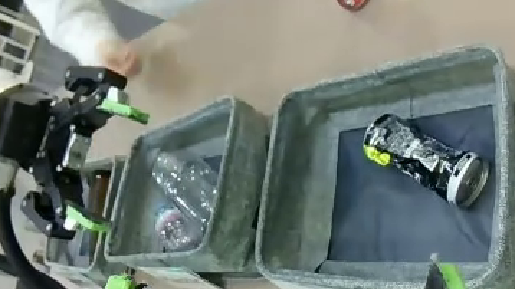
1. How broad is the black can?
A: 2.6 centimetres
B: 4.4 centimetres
B
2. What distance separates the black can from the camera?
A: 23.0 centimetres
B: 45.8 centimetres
B
